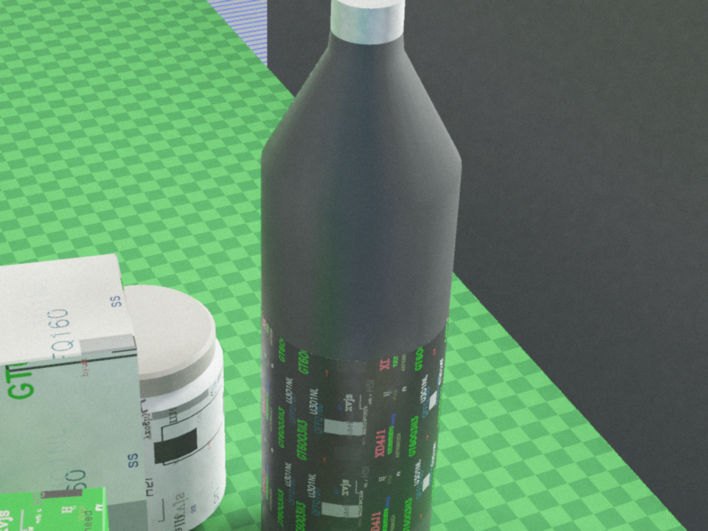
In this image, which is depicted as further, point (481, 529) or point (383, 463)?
point (481, 529)

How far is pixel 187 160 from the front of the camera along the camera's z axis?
1100mm

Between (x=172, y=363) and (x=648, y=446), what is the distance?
52.3cm

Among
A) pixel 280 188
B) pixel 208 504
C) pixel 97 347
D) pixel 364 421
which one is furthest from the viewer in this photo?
pixel 208 504

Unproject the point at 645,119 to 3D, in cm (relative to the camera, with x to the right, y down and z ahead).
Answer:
(20.4, -10.2, 103.9)

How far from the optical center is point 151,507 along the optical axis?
755 mm

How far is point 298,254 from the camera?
635 millimetres

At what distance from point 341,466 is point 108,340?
0.500 feet

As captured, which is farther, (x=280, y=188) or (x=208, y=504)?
(x=208, y=504)

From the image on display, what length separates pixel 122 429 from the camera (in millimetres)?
606

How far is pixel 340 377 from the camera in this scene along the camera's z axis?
662 mm

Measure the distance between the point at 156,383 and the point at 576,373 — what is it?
22.21 inches

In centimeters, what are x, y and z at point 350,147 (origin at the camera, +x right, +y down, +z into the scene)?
(-0.1, -4.9, 61.0)

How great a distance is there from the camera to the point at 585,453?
84.5 centimetres

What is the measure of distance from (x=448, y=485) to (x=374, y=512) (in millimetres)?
116

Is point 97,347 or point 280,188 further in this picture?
point 280,188

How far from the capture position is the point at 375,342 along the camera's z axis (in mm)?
652

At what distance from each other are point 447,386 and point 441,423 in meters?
0.035

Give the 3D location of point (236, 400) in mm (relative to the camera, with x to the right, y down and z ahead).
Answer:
(-69, 80, 873)

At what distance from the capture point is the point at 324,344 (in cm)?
65.4

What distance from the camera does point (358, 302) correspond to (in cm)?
63.8

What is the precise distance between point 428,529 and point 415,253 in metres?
0.189

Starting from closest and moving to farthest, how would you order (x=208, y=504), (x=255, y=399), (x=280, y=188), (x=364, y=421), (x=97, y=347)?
(x=97, y=347) → (x=280, y=188) → (x=364, y=421) → (x=208, y=504) → (x=255, y=399)
